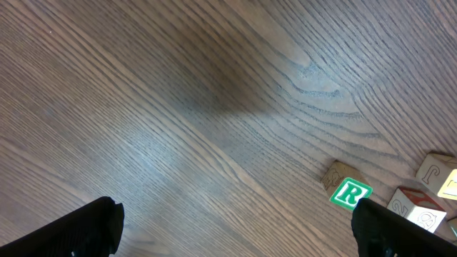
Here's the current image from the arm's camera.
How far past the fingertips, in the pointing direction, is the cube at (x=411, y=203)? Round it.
0.10 meters
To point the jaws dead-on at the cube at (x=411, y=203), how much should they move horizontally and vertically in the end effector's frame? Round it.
0.18 meters right / 0.09 meters down
